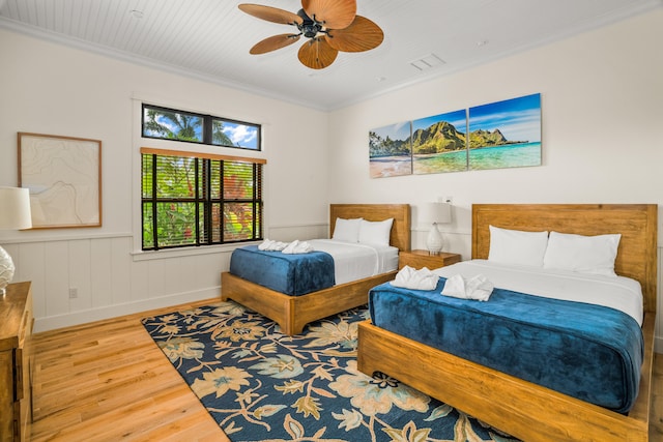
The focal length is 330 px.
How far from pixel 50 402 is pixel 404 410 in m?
2.27

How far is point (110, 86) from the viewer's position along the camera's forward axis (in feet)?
11.6

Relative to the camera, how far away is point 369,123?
5.02 meters

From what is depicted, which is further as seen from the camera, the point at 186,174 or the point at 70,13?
the point at 186,174

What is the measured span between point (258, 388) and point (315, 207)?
3572 millimetres

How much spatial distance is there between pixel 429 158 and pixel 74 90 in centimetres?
406

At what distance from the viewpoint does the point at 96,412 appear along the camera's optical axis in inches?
79.4

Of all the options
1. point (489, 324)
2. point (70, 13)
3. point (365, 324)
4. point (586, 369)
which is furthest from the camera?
point (70, 13)

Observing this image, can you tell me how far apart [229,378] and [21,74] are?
339cm

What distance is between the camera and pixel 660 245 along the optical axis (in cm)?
273

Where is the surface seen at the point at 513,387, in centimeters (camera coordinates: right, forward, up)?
(93, 166, -85)

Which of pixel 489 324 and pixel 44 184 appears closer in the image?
pixel 489 324

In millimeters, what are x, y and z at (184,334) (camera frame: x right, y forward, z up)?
(-1416, 3152, -1101)

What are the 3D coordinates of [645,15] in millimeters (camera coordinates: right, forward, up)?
(2676, 2777, 1754)

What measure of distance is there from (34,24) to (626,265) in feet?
18.8

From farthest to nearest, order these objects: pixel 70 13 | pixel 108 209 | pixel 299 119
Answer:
pixel 299 119, pixel 108 209, pixel 70 13

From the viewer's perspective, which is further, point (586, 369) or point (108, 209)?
point (108, 209)

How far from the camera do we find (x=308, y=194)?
5.42 m

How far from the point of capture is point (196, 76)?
13.5 feet

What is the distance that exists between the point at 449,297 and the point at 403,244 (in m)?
2.44

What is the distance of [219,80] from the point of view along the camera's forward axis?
14.1 ft

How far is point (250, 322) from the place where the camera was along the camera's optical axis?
349 centimetres

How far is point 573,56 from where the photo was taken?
3148mm
